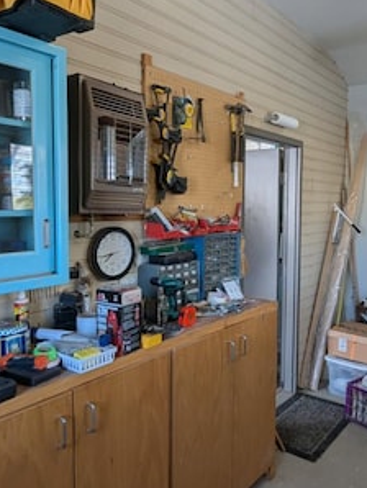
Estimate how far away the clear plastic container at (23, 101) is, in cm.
143.9
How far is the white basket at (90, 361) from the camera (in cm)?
144.5
